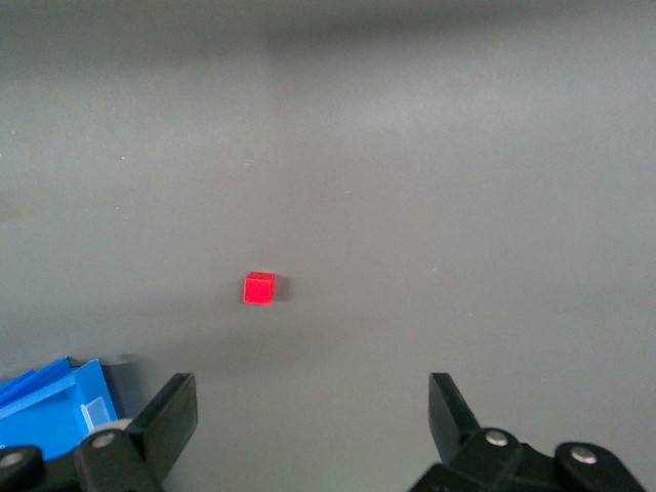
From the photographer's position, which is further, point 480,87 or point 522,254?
point 522,254

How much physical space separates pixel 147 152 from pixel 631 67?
2.150ft

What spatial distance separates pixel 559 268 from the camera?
22.32 inches

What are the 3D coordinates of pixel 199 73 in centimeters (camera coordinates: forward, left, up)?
(51.9, 17.3, 22.9)

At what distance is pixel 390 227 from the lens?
1.826 ft

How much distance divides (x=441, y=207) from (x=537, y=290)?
19.0 centimetres

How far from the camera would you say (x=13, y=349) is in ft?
1.928

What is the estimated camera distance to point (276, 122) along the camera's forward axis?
0.530m

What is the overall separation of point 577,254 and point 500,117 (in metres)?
0.226

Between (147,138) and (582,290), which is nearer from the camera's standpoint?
(147,138)

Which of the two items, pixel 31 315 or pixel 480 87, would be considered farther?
pixel 31 315

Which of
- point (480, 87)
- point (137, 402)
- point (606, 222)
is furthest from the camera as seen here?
point (137, 402)

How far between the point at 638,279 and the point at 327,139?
491 millimetres

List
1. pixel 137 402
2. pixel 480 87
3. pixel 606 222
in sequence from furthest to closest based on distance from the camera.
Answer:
pixel 137 402, pixel 606 222, pixel 480 87

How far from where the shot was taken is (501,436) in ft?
0.336

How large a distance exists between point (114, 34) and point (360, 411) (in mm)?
630

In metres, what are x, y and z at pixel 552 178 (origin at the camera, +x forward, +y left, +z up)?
(0.544, -0.307, 0.095)

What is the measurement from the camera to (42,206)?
55.2cm

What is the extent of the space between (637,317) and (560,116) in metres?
0.319

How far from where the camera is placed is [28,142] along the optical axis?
53.6 cm

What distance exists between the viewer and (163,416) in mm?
122

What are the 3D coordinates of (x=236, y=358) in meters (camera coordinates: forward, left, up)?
(0.593, 0.141, -0.166)

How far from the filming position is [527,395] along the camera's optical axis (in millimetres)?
602
